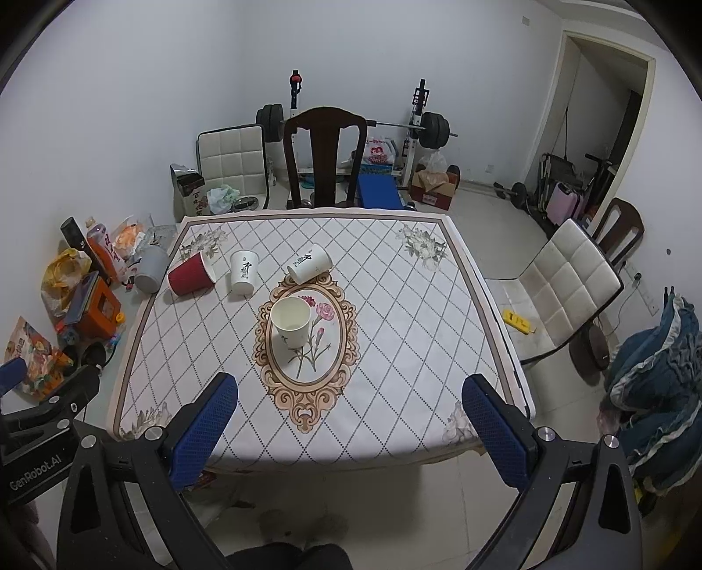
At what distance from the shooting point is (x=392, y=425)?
17.57 inches

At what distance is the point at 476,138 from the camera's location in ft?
7.233

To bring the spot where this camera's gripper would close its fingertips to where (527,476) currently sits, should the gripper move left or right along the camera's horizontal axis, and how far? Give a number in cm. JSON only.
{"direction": "right", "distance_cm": 5.5}

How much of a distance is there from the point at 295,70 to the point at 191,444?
2.285m

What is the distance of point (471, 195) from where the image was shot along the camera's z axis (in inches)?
100.55

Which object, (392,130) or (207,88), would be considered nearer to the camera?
(207,88)

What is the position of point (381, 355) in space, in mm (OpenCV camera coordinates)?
(65, 117, 536)

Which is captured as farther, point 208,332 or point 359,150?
point 359,150

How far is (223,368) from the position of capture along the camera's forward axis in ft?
1.605

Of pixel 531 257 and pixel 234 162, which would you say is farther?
pixel 531 257

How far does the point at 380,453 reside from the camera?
0.415m

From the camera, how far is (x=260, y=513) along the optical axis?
80.7 centimetres

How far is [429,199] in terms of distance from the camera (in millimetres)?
2240

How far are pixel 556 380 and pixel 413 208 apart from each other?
1670 mm

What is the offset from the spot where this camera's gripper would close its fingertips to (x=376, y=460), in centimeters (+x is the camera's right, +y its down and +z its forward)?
(4.9, 25.3, 28.9)

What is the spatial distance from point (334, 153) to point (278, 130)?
34.94 inches

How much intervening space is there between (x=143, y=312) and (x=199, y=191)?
0.793m

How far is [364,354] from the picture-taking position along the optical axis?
536mm

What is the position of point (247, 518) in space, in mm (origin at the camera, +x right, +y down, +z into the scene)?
(-420, 914, 783)

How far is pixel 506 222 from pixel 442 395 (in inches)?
96.92

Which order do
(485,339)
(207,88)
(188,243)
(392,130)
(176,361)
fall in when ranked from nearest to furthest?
(176,361) < (485,339) < (188,243) < (207,88) < (392,130)

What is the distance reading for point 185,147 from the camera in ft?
3.569

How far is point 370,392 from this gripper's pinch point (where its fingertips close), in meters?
0.386

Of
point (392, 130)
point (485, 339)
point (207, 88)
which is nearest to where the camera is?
point (485, 339)

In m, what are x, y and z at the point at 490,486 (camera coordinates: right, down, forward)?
(0.660, 0.880, 0.899)

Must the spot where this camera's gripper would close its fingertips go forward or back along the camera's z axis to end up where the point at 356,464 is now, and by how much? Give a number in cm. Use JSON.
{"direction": "forward", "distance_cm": 28.8}

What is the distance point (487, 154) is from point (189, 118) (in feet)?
9.103
